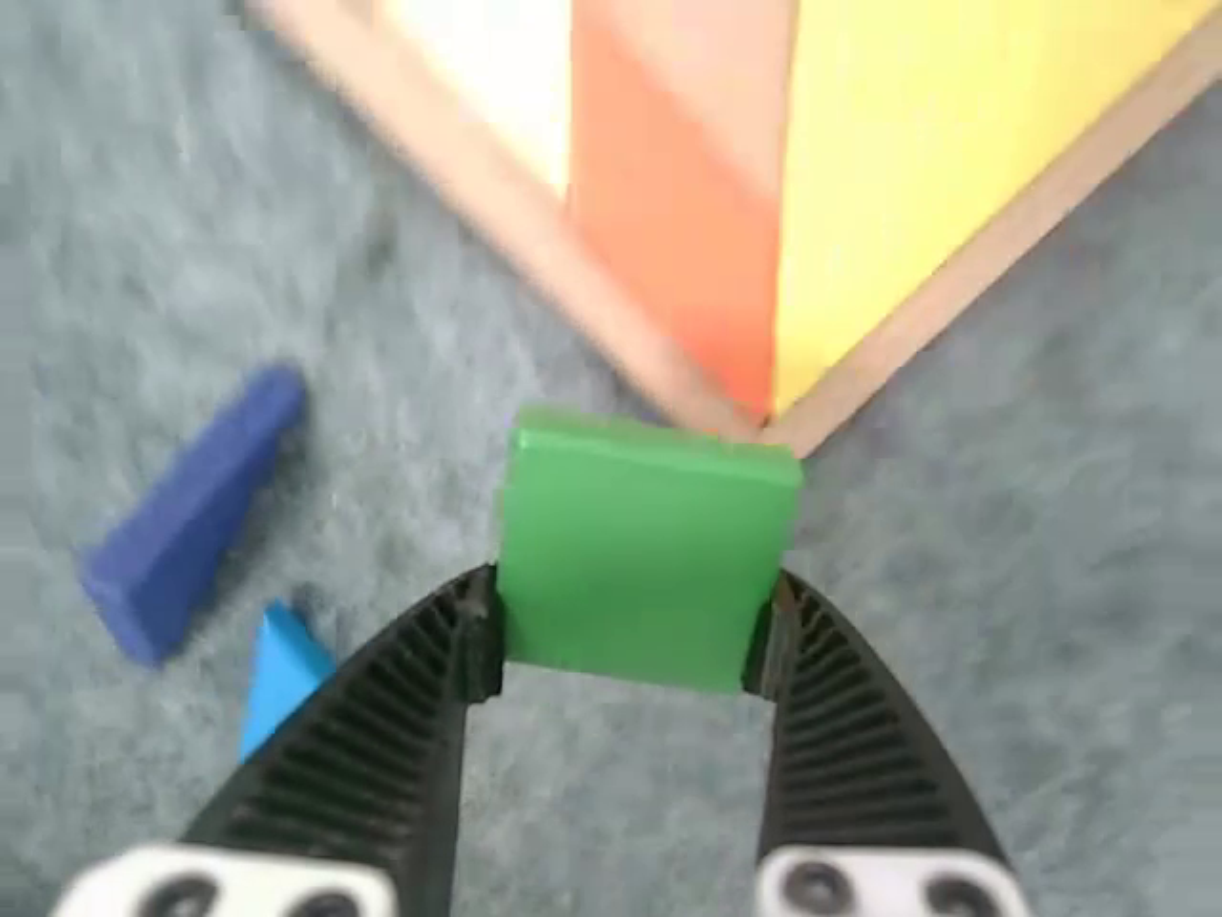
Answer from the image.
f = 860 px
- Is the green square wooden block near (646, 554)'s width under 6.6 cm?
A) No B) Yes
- B) Yes
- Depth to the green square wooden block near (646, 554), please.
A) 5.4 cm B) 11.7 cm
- B) 11.7 cm
